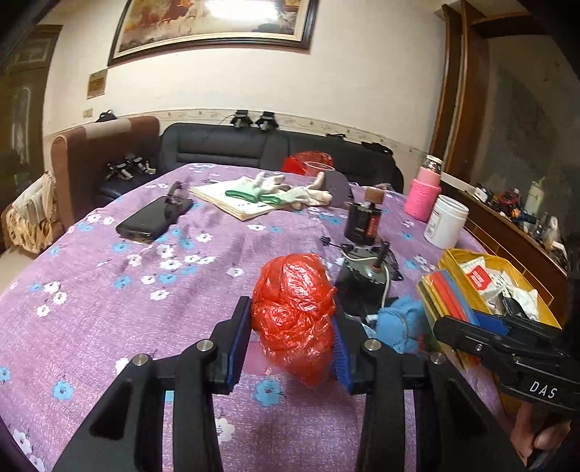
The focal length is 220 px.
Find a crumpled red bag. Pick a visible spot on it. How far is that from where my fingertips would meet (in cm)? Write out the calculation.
Where the fingertips would meet: at (288, 302), depth ≈ 13.1 cm
Crumpled red bag: at (295, 319), depth ≈ 9.6 cm
Ahead = object depth − fingertip depth = 9.6 − 13.1 = -3.5 cm
Right of the fingertips ≈ 0.3 cm
Down from the fingertips ≈ -0.1 cm
Straight-line distance = √(ahead² + right² + down²) = √((-3.5)² + 0.3² + (-0.1)²) = 3.5 cm
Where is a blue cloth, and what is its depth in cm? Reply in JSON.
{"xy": [397, 323], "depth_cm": 17.2}
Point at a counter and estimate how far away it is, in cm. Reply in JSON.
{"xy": [109, 290], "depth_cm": 18.1}
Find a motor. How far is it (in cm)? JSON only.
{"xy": [364, 287], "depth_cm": 20.9}
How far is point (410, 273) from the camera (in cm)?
31.0
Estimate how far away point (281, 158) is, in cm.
137.5
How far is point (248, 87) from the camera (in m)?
1.370
